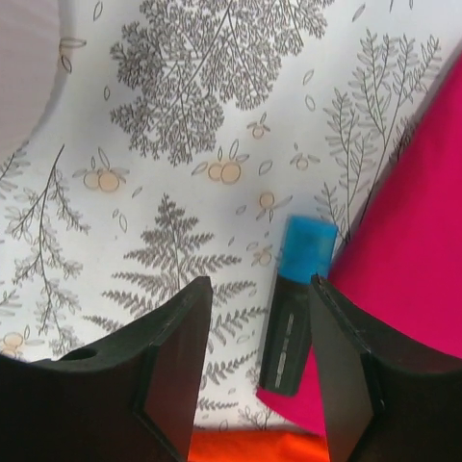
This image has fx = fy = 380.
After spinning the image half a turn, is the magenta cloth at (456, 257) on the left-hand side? Yes.
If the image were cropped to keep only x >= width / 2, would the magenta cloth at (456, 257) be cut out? No.
